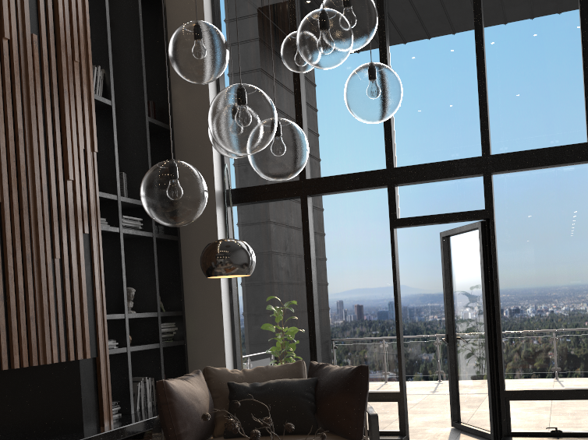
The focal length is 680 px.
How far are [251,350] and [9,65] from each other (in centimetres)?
339

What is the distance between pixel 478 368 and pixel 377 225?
64.4 inches

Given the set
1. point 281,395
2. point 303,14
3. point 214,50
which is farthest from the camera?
point 303,14

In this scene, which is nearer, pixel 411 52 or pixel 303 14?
pixel 411 52

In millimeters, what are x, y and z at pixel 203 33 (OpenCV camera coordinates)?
(-345, -703, 2740)

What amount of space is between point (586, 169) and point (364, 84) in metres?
3.77

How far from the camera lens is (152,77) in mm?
7129

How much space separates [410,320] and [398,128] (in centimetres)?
1802

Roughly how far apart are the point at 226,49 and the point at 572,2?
4287mm

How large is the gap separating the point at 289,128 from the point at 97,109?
13.1 ft

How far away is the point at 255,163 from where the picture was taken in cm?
262

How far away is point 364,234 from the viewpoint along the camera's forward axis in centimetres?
647

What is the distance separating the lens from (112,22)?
6814 mm

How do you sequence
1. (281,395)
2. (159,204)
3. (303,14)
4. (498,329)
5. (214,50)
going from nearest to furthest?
(159,204) < (214,50) < (281,395) < (498,329) < (303,14)

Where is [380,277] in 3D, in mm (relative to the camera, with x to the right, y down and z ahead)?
(815, 540, 6363)

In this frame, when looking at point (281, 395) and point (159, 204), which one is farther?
point (281, 395)

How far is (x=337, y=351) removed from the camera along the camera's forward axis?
645 centimetres

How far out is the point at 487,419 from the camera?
19.7 feet

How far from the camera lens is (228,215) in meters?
6.93

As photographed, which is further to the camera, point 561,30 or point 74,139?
point 561,30

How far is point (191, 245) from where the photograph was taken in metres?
6.83

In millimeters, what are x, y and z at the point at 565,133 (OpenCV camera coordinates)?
(2313, -728, 5900)

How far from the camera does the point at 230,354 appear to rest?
668 cm
